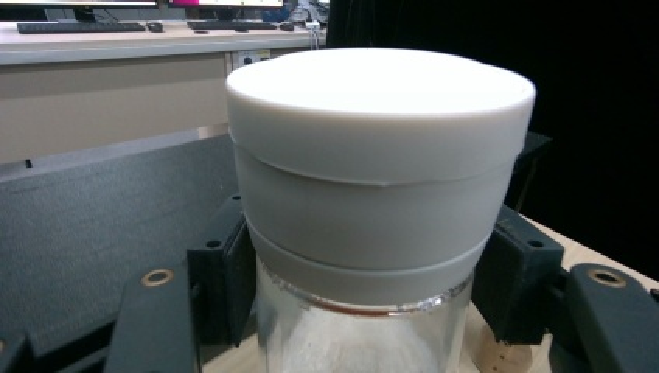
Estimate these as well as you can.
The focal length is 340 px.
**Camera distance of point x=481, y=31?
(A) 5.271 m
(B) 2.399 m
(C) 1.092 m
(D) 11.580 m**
C

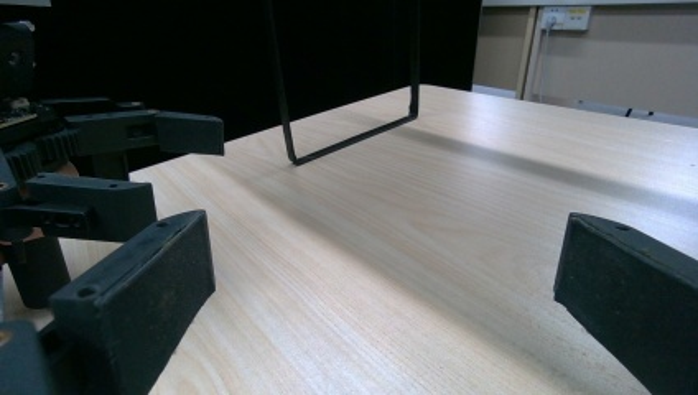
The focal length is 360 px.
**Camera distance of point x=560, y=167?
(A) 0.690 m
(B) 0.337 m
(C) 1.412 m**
B

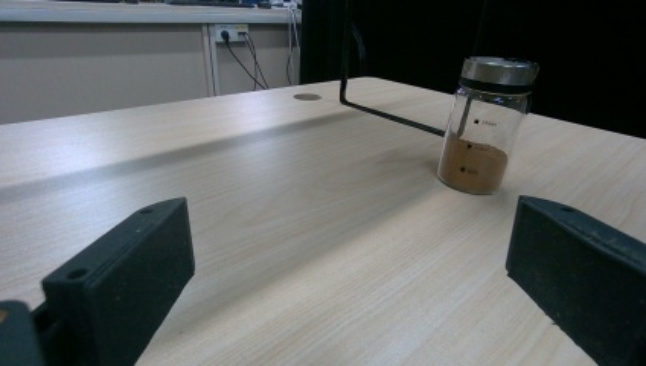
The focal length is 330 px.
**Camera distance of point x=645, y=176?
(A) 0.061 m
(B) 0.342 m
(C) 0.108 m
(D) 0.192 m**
B

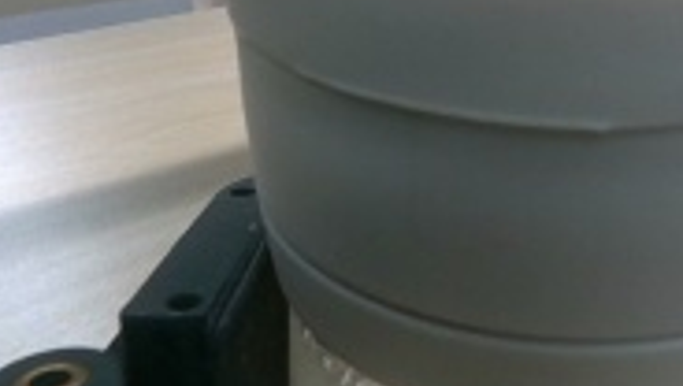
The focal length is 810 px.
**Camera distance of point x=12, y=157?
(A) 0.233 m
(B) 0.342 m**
B

